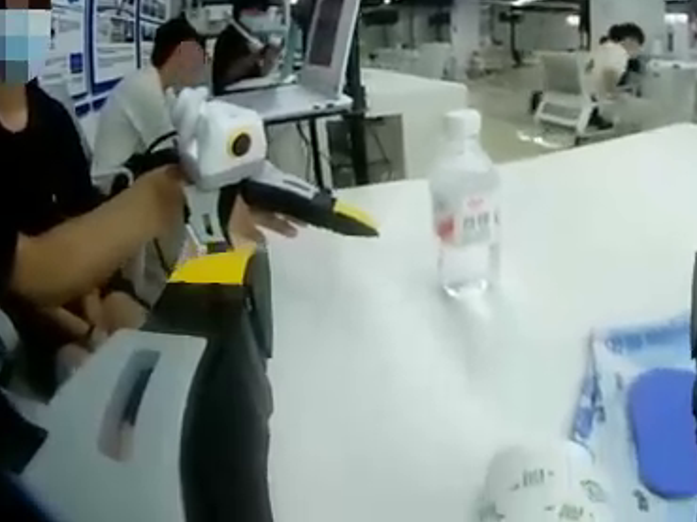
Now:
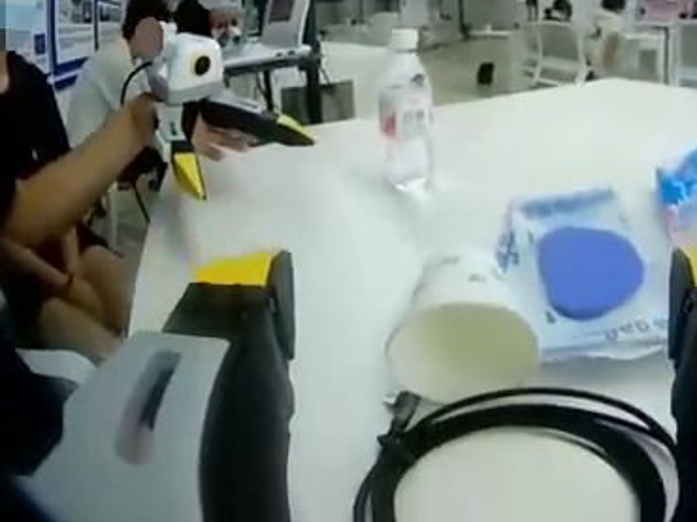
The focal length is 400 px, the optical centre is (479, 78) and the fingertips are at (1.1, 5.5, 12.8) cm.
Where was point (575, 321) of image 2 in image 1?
[668, 503]
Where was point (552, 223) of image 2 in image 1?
[644, 361]
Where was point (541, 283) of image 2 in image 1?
[631, 448]
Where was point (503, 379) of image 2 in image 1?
out of view
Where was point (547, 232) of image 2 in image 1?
[638, 375]
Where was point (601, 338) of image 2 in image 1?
out of view
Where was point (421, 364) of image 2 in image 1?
out of view
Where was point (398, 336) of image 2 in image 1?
out of view
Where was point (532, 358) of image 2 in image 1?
out of view
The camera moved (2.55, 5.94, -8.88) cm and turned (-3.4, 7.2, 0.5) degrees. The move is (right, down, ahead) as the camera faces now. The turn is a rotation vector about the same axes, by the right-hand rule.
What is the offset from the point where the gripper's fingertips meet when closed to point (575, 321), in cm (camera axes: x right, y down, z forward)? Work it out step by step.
Match in image 1: (668, 503)
Lens distortion: too large to triangulate
Depth ≈ 20.5 cm
Right of the camera ≈ 5.8 cm
Down from the camera ≈ 14.8 cm
Offset = (right, down, depth) - fingertips = (5.8, 14.8, 20.5) - (1.1, 5.5, 12.8) = (4.7, 9.3, 7.7) cm
Would the fingertips close on that exact spot? no
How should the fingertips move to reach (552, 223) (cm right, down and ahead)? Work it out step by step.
Match in image 1: (644, 361)
Lens distortion: too large to triangulate
Depth ≈ 33.0 cm
Right of the camera ≈ 6.4 cm
Down from the camera ≈ 12.7 cm
Offset = (right, down, depth) - fingertips = (6.4, 12.7, 33.0) - (1.1, 5.5, 12.8) = (5.3, 7.2, 20.2) cm
Would the fingertips close on that exact spot? no
